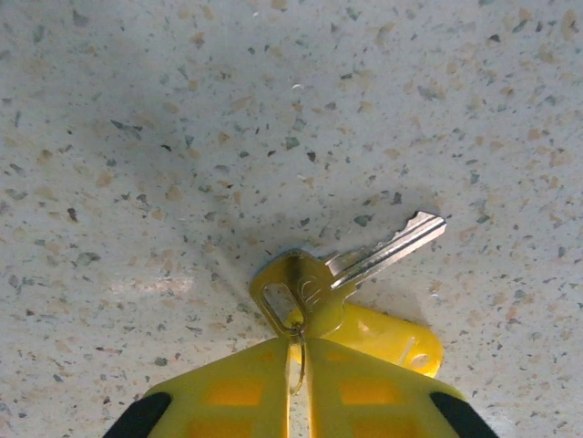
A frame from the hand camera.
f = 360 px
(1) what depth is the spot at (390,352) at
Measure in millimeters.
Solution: 104 millimeters
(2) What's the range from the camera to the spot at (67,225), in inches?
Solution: 3.4 inches
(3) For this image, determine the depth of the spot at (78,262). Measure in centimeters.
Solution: 9.1 centimeters
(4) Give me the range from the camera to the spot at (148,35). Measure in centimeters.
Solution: 7.3 centimeters
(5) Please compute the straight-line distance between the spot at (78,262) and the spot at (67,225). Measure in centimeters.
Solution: 1.0 centimeters
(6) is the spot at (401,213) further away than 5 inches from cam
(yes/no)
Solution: No
